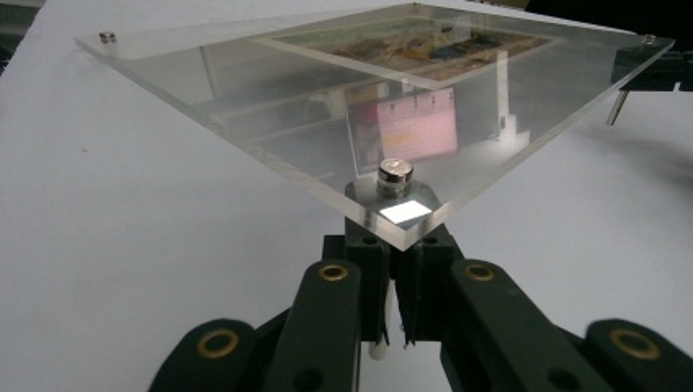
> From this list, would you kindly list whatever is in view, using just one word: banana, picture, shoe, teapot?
Picture
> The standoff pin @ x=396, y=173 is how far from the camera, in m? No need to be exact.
It's about 0.09 meters away.
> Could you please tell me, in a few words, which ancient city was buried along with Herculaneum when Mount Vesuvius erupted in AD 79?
The Roman city of Pompeii
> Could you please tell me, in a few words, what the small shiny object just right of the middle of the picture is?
A round silver metal fastener
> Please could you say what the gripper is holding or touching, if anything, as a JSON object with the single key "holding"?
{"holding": "corner of a clear plastic sheet"}
